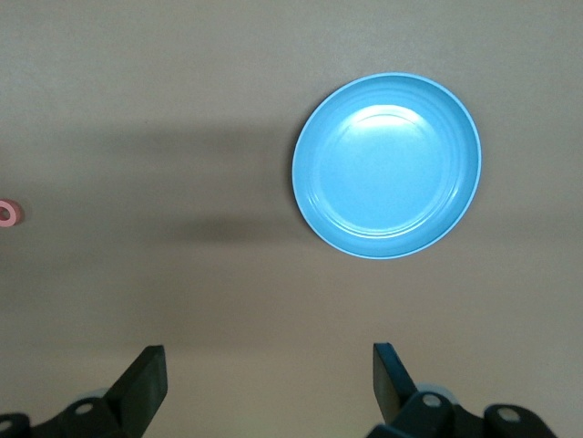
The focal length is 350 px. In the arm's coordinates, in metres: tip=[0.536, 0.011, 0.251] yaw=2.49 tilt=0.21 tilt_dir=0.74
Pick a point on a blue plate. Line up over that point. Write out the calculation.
Blue plate: at (387, 166)
Spot straight below the gripper: (289, 202)
Offset right in the picture: about 0.109 m
Offset up in the picture: about 0.042 m
Picture right, in the arm's axes = (cos(yaw), sin(yaw)) = (cos(2.49), sin(2.49)) = (-0.795, 0.606)
Picture up, in the arm's axes = (-sin(yaw), cos(yaw)) = (-0.606, -0.795)
Move = offset right * picture right + offset up * picture up = 0.109 * (-0.795, 0.606) + 0.042 * (-0.606, -0.795) = (-0.112, 0.033) m
New position = tip + move = (0.536, 0.011) + (-0.112, 0.033) = (0.424, 0.044) m
Distance to move = sqrt((-0.112)^2 + 0.033^2) = 0.117 m
Lined up before moving (within 0.02 m)? 0.117 >= 0.02, so no
